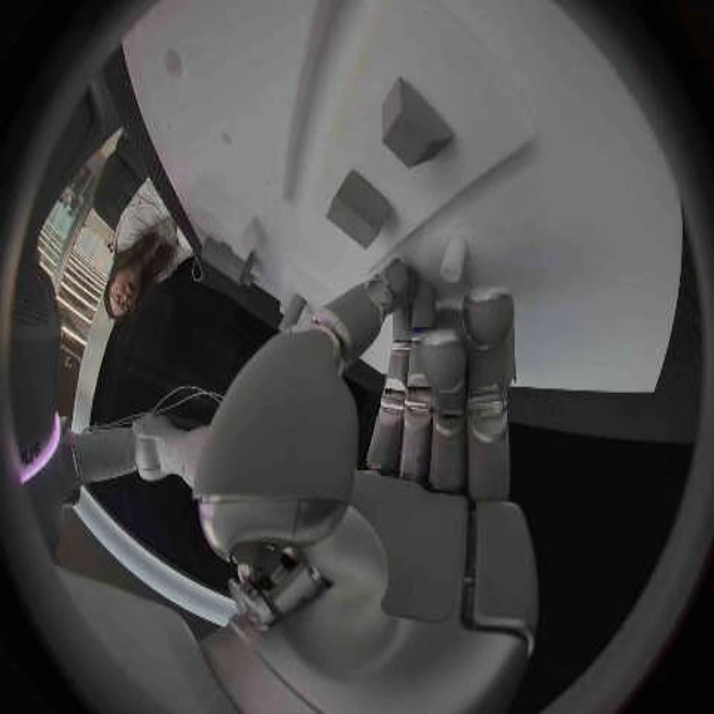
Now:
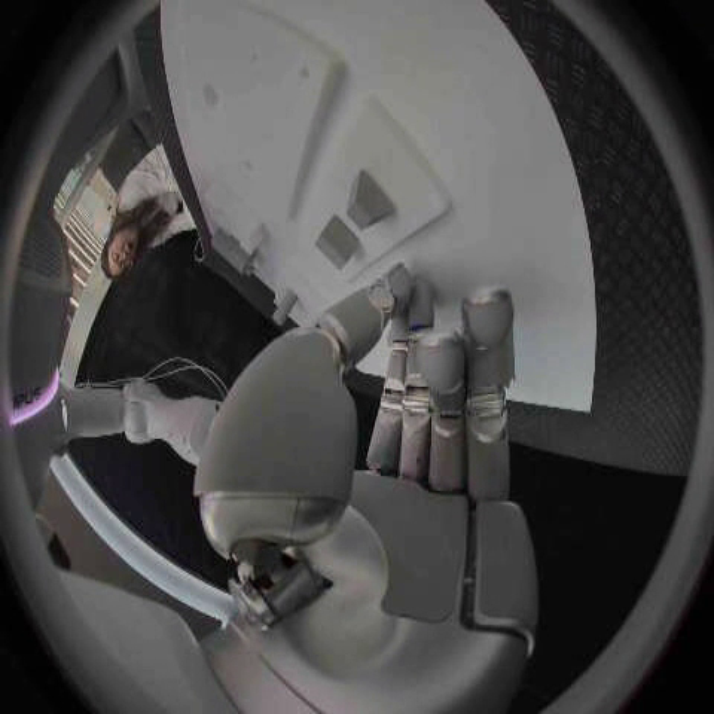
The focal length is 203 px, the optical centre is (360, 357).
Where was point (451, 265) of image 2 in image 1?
[518, 223]
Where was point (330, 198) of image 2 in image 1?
[341, 153]
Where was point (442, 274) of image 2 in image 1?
[504, 237]
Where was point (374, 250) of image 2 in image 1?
[411, 214]
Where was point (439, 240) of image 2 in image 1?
[505, 188]
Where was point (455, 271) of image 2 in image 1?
[523, 231]
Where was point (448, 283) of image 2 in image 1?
[512, 249]
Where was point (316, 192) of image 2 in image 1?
[321, 149]
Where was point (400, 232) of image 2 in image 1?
[455, 178]
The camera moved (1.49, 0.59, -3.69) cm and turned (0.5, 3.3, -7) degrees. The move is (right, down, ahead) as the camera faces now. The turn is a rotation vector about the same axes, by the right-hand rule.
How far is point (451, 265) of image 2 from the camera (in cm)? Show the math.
In image 1: (518, 223)
Lens distortion: too large to triangulate
Estimated depth ≈ 10.1 cm
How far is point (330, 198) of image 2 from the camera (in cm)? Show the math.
In image 1: (341, 153)
Lens distortion: too large to triangulate
Estimated depth ≈ 10.4 cm
